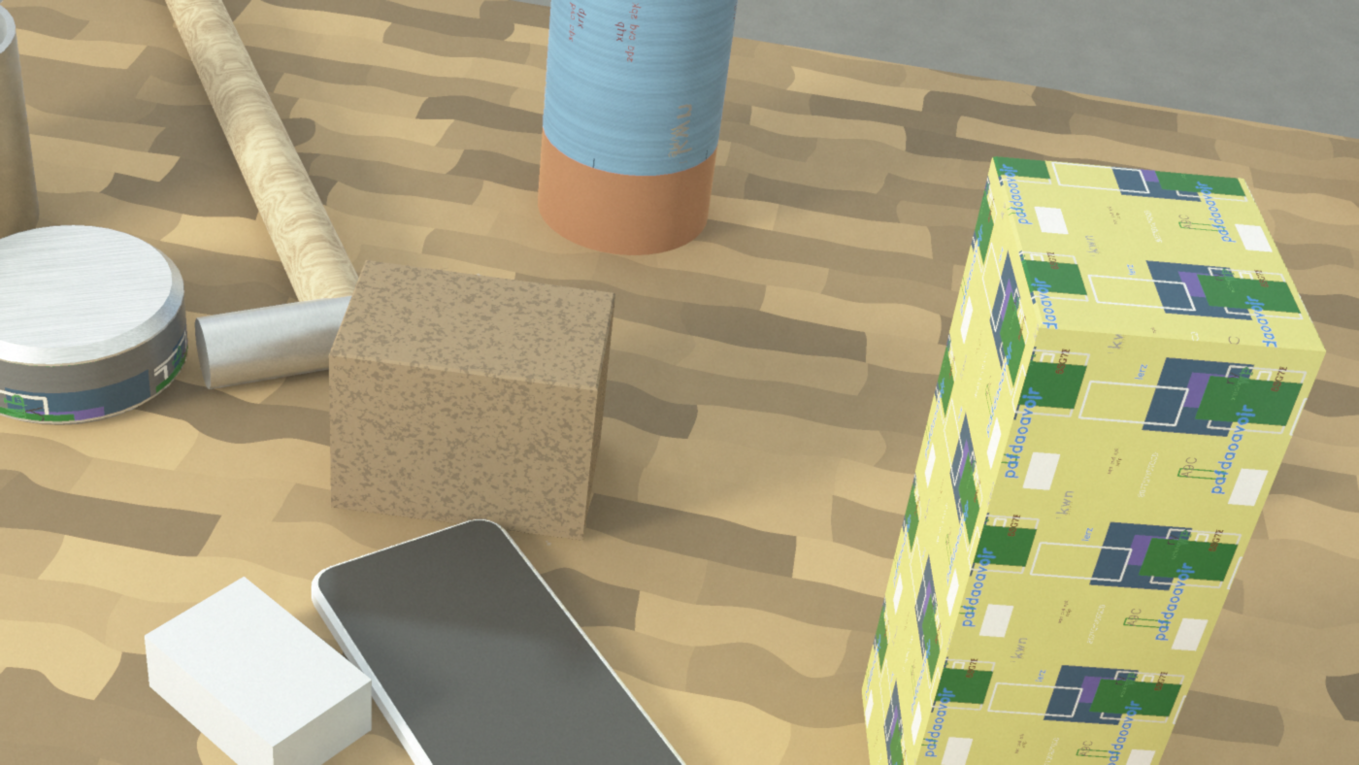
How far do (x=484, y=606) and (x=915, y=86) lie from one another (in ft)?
1.446

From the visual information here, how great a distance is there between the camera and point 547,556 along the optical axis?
2.065ft

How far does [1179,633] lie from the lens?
47.3 cm

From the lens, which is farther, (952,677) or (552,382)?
(552,382)

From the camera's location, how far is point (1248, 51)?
10.316ft

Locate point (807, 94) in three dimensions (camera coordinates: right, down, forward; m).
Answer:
(0.064, -0.144, 0.910)

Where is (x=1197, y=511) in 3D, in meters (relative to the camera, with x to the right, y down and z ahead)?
(0.127, 0.032, 0.447)

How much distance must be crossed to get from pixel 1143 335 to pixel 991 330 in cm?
5.1

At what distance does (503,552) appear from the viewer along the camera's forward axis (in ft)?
2.023

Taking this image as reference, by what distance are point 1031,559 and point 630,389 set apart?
27.6 cm

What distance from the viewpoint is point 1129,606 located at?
1.532 feet

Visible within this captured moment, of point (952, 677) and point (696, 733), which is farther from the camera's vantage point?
point (696, 733)

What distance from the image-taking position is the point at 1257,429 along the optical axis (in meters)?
0.431

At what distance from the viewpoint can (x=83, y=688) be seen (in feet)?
1.842

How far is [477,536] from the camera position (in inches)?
24.47

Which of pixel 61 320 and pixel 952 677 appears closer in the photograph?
pixel 952 677

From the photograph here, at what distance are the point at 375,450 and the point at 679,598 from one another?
11.5cm
